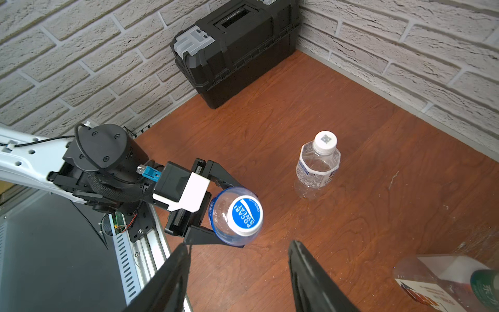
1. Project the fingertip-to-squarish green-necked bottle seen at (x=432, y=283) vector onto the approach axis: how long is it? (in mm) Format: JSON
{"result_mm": 81}
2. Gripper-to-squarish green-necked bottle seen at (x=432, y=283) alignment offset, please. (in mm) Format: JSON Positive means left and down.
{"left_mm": -264, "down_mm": 170}
